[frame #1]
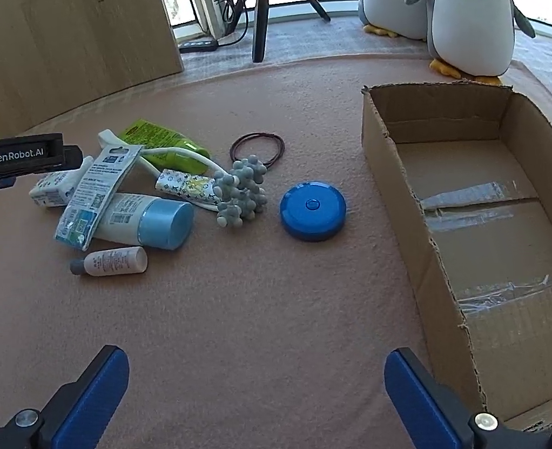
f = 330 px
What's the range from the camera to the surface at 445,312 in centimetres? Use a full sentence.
The distance from the camera to the surface at 445,312 is 15.0 cm.

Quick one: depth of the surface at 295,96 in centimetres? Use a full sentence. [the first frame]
The camera sees the surface at 295,96 at a depth of 35.8 cm.

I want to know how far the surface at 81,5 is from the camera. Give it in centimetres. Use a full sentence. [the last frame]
The surface at 81,5 is at a depth of 33.8 cm.

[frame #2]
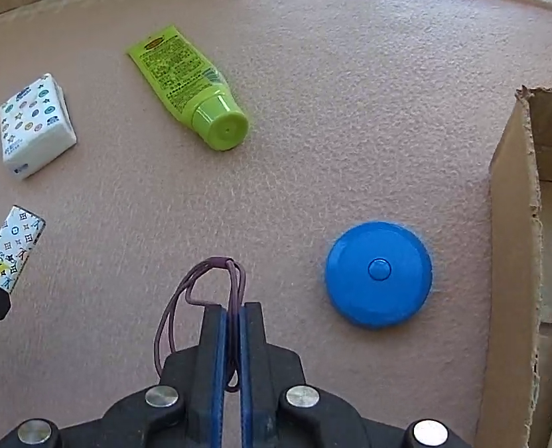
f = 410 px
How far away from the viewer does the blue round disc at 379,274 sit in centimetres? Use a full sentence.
Looking through the camera, the blue round disc at 379,274 is about 17.6 cm away.

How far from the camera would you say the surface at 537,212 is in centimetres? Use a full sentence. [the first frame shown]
The image puts the surface at 537,212 at a depth of 22.7 cm.

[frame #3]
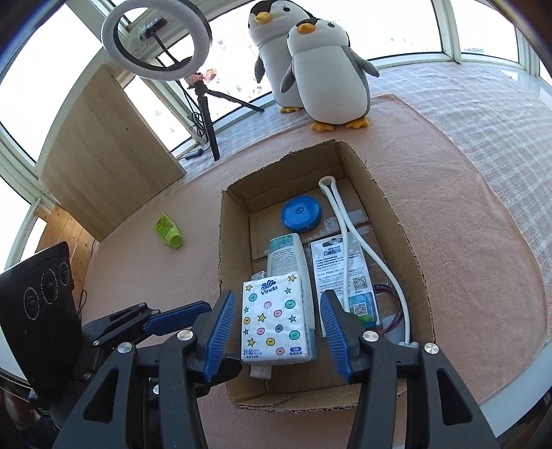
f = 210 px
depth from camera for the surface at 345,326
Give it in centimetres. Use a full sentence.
From the viewpoint of this photo, the surface at 345,326 is 8.3 cm away.

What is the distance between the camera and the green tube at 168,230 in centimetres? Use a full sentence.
In this image, the depth of the green tube at 168,230 is roughly 37.5 cm.

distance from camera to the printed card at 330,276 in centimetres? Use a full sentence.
Relative to the camera, the printed card at 330,276 sits at a depth of 20.7 cm.

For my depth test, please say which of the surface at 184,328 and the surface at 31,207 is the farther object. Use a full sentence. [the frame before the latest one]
Comparing how far the surface at 184,328 and the surface at 31,207 are from the camera, the farther is the surface at 31,207.

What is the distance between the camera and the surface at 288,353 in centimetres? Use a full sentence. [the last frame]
The depth of the surface at 288,353 is 13.9 cm.

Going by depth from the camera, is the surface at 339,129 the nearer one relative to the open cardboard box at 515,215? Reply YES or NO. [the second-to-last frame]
NO.

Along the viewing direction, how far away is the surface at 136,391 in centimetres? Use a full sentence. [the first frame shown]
Along the camera's viewing axis, the surface at 136,391 is 18.9 cm out.

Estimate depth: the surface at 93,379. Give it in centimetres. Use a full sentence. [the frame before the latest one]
Looking through the camera, the surface at 93,379 is about 18.5 cm away.

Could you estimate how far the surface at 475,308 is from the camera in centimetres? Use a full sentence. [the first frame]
The range from the camera to the surface at 475,308 is 19.1 cm.

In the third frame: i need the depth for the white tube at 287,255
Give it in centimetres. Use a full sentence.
The white tube at 287,255 has a depth from the camera of 22.4 cm.

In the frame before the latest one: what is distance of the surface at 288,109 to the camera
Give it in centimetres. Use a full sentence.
Relative to the camera, the surface at 288,109 sits at a depth of 24.3 cm.

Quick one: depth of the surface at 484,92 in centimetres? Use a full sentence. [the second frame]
The depth of the surface at 484,92 is 22.7 cm.

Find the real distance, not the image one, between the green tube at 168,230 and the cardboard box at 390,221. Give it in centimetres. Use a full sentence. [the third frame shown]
The segment joining the green tube at 168,230 and the cardboard box at 390,221 has a length of 37.3 cm.

